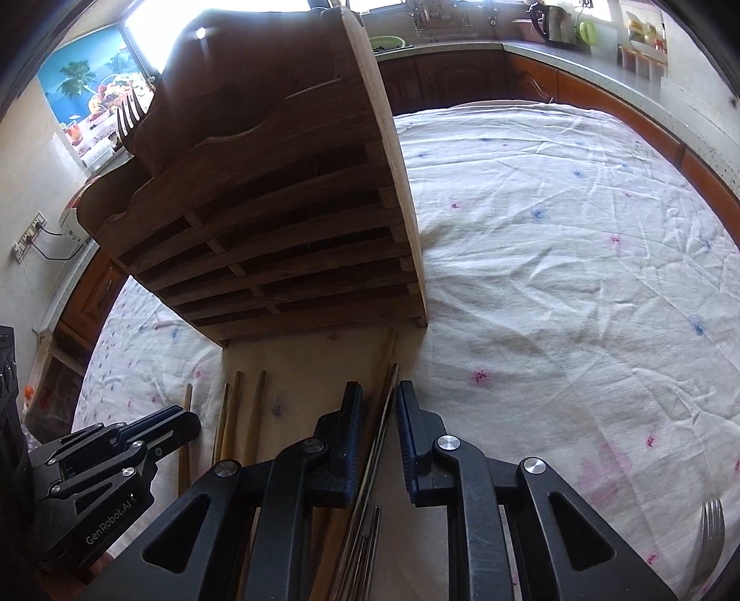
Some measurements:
Camera-to-wooden chopstick at (390, 344) range? Give it in centimeters. Answer: 14.1
Please tell me the depth of the slatted wooden utensil holder at (277, 230) as seen from the camera. Give it in centimeters. Answer: 9.4
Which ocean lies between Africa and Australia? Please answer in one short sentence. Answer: The Indian Ocean lies between Africa and Australia.
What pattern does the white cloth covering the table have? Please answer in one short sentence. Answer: The white cloth has small, scattered pink and blue marks.
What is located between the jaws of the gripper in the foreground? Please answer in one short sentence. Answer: Several thin sticks, some wooden and some metallic, are between the jaws.
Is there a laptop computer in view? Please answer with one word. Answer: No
